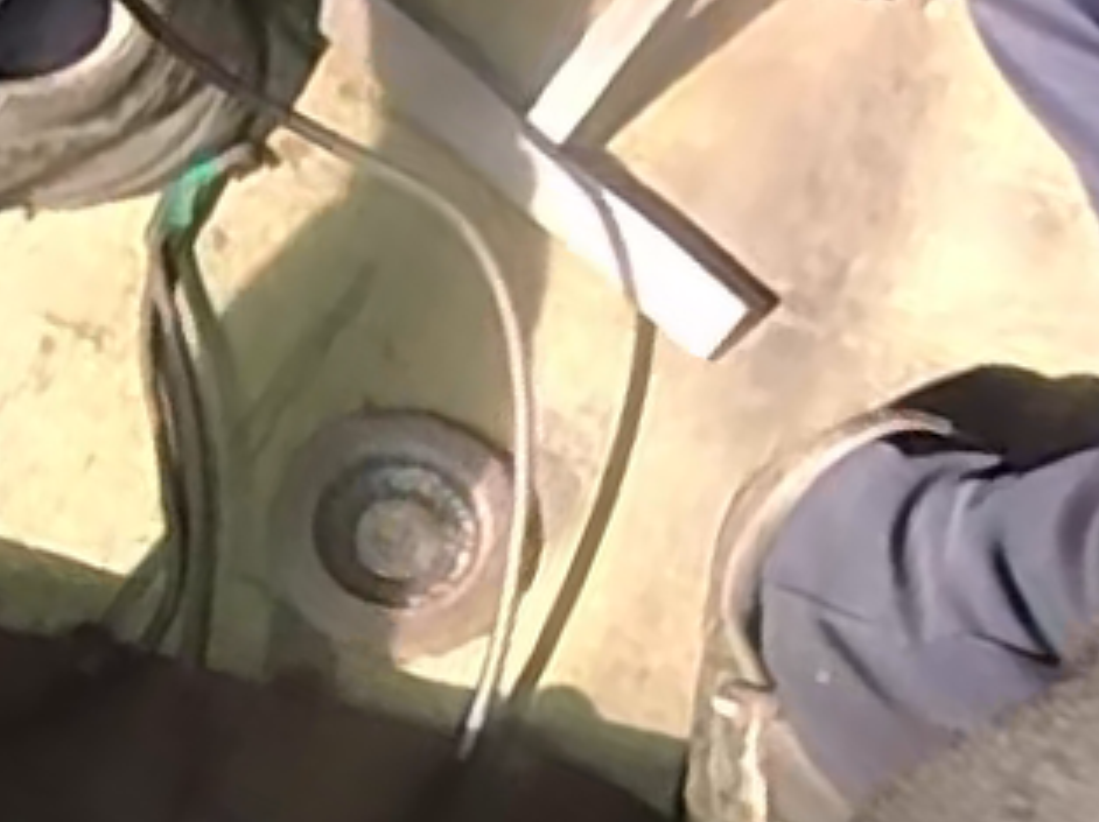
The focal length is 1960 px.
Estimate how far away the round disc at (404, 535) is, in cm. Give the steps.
Edge pixels: (393, 407), (393, 663)
Actual size ≈ 8.8 cm
Size in the image = 663 - 407 = 256 px
Depth = focal length × actual size / size in the image = 1960 × 8.8 / 256 = 67.4 cm
